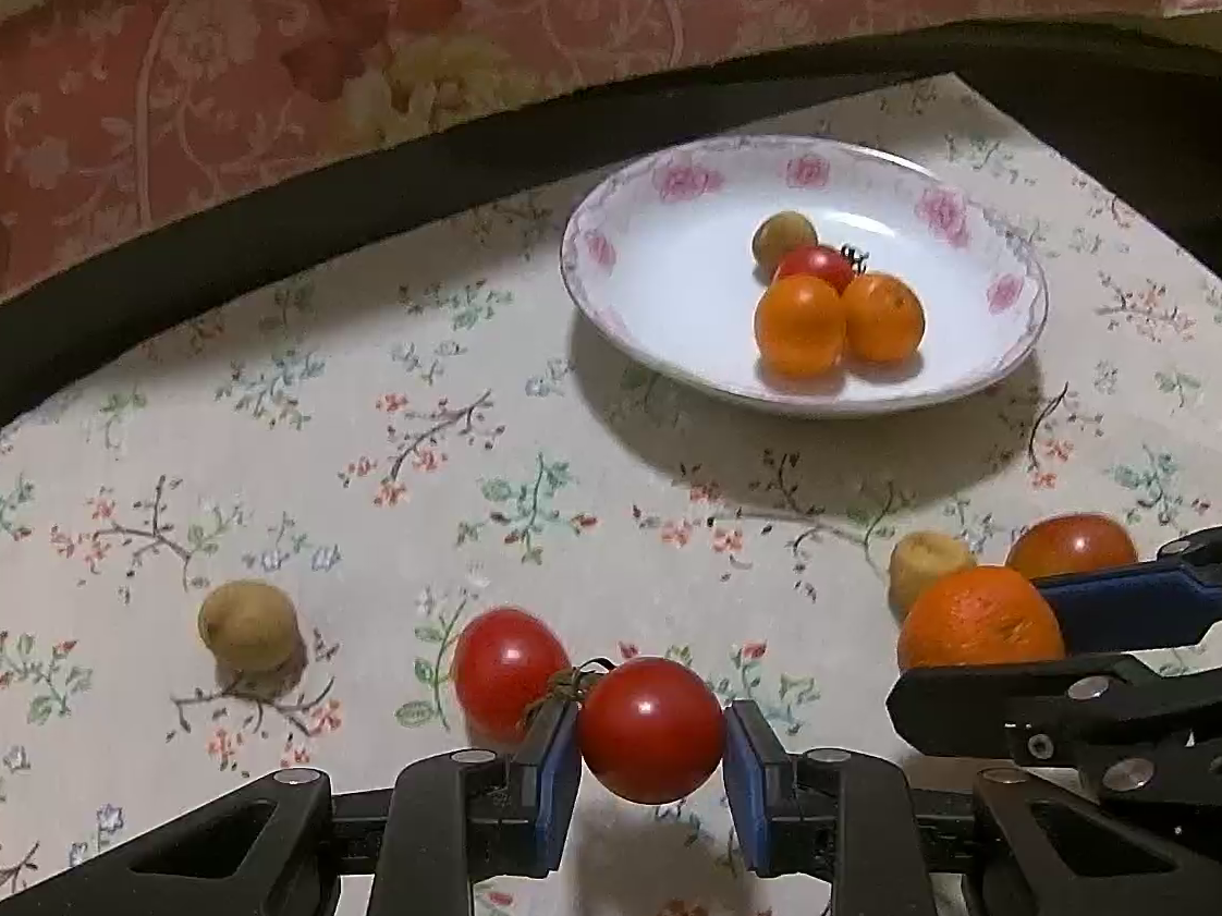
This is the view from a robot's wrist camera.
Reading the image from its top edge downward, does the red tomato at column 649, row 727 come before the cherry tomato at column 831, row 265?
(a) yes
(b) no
(b)

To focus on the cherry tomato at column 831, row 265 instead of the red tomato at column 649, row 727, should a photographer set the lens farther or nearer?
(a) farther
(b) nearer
(a)

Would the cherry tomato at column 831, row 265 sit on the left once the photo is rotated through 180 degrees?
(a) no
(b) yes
(b)

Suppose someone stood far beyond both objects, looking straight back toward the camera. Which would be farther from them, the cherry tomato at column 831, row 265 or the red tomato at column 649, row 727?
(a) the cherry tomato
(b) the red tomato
(b)

